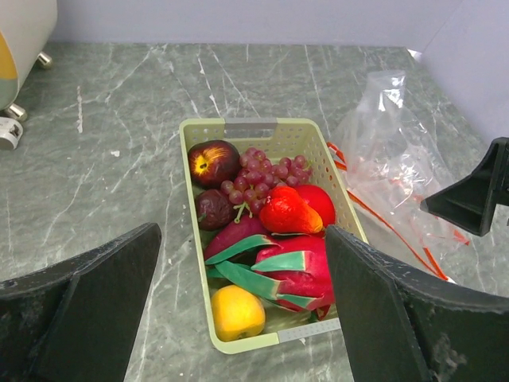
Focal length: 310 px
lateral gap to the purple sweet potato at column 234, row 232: 27 mm to the left
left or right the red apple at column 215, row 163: Left
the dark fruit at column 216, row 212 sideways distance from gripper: 49 mm to the left
